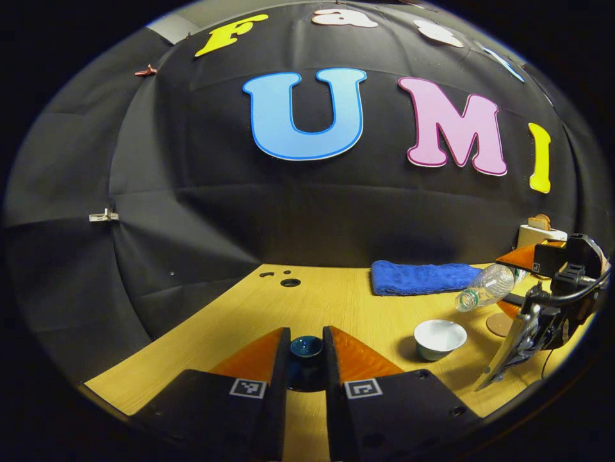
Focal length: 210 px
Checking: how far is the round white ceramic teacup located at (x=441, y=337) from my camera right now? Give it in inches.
8in.
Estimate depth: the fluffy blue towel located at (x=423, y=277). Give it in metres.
0.48m.
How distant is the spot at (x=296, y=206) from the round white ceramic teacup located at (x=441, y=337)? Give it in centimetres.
47cm.
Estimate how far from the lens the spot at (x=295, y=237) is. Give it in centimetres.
59cm.
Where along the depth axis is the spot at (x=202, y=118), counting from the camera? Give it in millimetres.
465mm.
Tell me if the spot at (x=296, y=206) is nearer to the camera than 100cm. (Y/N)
Y.
